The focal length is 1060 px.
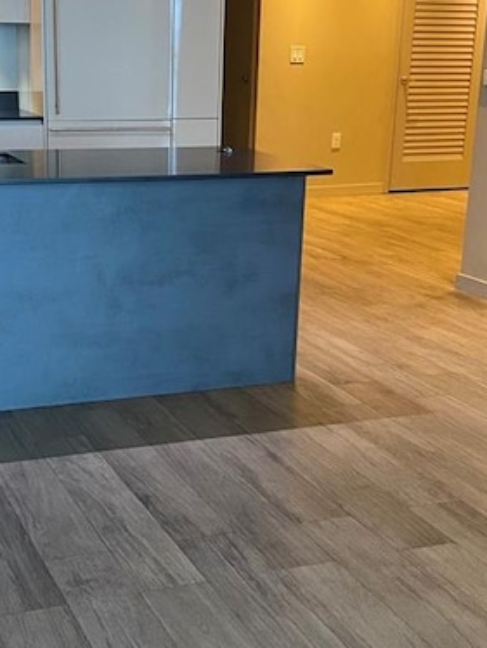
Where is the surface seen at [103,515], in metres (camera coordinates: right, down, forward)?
(-0.42, 0.58, 3.16)

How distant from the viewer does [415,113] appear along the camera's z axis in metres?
9.29

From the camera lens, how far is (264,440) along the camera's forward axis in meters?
3.81

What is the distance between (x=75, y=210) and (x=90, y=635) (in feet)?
6.19

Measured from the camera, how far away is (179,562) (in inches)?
114

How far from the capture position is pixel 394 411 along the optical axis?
4176 mm

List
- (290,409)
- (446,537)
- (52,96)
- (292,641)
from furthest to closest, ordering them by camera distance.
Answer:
(52,96), (290,409), (446,537), (292,641)

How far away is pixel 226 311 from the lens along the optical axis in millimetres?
4297

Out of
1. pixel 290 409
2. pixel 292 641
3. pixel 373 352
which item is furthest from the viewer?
pixel 373 352

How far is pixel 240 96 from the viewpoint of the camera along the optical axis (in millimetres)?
8869

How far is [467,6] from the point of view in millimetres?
9336

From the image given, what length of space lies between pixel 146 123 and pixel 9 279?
8.13ft

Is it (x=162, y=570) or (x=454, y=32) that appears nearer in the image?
(x=162, y=570)

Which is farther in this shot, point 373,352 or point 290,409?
point 373,352

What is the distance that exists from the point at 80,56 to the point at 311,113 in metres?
3.31

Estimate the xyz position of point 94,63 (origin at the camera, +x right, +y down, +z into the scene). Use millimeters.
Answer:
(-837, -1456, 5938)

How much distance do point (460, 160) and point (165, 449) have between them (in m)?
6.60

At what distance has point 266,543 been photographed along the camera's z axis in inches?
119

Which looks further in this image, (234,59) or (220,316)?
(234,59)

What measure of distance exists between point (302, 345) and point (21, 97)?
2.69 m

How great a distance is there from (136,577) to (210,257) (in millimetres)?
1713

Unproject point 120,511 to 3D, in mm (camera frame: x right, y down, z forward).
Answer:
(-374, 572, 3185)

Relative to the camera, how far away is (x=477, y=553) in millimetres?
3036
